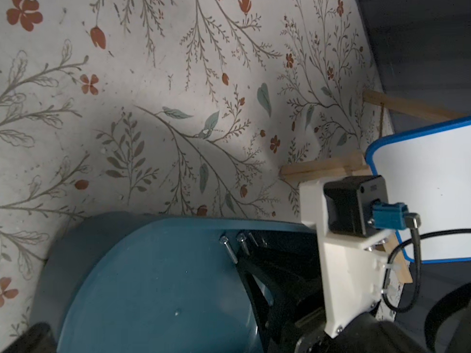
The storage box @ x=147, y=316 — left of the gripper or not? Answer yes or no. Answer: yes
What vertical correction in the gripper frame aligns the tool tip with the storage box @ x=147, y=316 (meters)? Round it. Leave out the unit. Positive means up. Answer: -0.12
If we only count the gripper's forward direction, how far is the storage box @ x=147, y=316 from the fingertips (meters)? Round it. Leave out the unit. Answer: 0.10
